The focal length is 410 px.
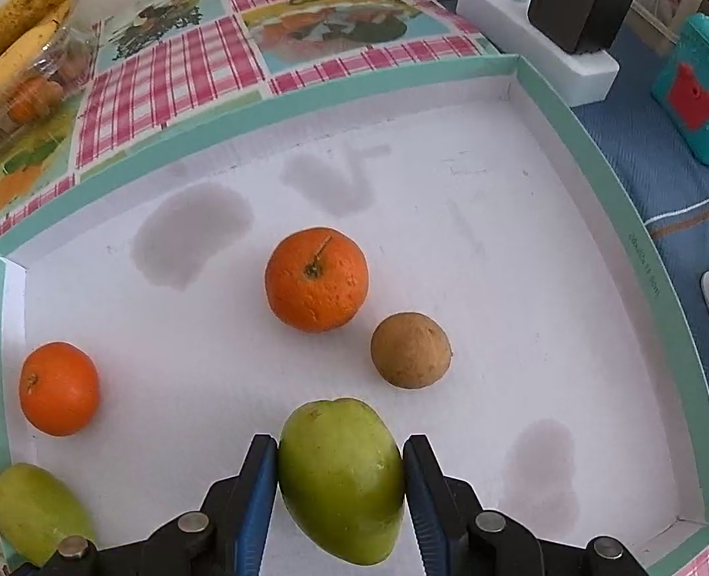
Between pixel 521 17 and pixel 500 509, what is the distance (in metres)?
0.27

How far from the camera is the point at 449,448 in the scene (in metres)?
0.14

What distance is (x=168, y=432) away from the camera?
5.60 inches

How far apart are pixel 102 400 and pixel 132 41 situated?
0.30 metres

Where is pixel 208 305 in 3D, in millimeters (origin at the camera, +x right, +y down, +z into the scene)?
(-61, 6, 161)

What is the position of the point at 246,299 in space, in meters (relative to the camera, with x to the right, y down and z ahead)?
(-0.044, 0.004, 0.160)

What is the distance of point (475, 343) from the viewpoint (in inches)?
5.87

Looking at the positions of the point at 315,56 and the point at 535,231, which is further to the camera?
the point at 315,56

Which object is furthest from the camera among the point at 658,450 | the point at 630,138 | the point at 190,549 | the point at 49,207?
the point at 630,138

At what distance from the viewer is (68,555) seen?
0.05 meters

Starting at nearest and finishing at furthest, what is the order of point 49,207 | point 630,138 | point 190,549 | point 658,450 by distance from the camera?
point 190,549
point 658,450
point 49,207
point 630,138

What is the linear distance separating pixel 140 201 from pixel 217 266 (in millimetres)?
61

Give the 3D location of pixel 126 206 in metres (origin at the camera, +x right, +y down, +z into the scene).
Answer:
(-0.114, -0.045, 0.179)

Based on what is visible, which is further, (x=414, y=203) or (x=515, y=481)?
(x=414, y=203)

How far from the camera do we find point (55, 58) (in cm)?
19.5

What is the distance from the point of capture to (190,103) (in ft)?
0.67

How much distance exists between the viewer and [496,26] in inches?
8.44

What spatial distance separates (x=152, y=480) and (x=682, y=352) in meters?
0.22

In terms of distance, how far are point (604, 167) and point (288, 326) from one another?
0.491ft

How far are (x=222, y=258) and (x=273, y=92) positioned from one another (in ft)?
0.33

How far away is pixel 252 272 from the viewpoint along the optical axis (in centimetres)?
16.5

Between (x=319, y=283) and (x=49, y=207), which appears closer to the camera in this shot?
(x=319, y=283)

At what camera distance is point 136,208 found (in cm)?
18.2
